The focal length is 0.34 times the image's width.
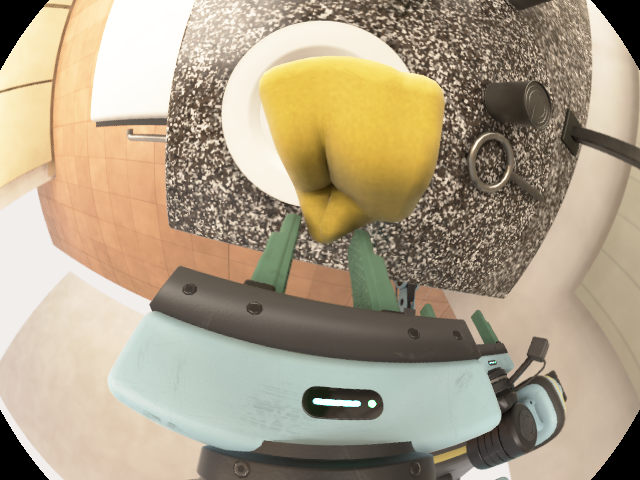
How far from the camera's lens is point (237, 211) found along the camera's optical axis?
327 millimetres

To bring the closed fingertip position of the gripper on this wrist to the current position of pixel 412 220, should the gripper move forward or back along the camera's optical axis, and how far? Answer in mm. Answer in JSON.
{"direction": "forward", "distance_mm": 171}

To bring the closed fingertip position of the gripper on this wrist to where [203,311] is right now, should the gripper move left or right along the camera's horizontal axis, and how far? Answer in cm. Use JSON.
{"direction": "left", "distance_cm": 3.5}

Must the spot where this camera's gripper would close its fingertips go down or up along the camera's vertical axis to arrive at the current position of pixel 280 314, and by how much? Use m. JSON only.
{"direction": "down", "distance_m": 0.025}

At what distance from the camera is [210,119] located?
253mm

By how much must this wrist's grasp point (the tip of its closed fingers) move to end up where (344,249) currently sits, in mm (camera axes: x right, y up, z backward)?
(36, -20, -203)

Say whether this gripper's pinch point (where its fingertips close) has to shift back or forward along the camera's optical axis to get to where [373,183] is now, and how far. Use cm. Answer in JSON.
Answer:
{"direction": "back", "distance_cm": 5.7}

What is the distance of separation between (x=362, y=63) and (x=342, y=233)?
0.104 meters

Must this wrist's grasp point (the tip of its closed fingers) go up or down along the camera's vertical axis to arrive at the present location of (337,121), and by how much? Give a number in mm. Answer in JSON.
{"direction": "up", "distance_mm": 47}

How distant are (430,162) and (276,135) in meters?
0.071

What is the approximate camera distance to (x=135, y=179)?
46.69 inches

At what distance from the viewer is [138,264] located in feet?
5.299

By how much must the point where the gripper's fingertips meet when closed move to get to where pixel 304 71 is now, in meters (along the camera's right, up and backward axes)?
(-0.011, 0.072, 0.075)

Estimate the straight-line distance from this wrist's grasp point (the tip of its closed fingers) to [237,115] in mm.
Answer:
212

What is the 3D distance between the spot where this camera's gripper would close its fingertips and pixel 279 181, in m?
0.163

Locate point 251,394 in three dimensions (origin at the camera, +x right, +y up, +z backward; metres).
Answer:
(-0.014, -0.032, -0.036)

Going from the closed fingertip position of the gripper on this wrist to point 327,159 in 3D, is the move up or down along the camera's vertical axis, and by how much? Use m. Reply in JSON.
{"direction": "up", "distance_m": 0.036}

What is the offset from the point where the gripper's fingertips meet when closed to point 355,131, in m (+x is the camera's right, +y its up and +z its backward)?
(0.011, 0.041, 0.070)

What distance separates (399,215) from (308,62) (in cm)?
9.5

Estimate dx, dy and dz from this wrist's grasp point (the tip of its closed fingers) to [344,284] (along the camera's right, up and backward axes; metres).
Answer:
(0.177, -0.333, -1.429)
